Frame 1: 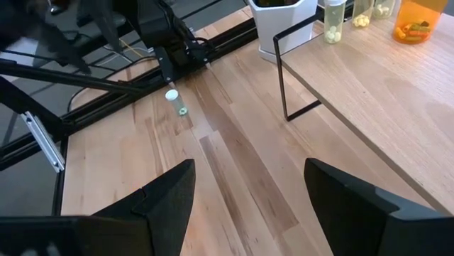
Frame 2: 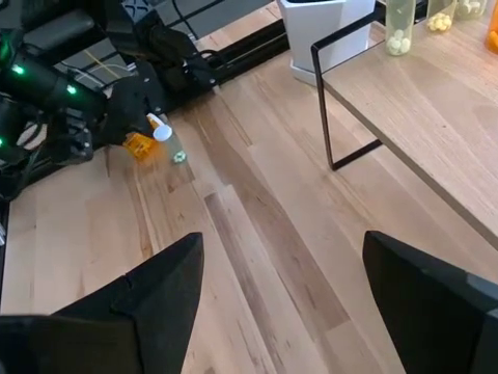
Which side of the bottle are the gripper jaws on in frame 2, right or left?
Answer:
Left
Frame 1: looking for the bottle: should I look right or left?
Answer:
Right
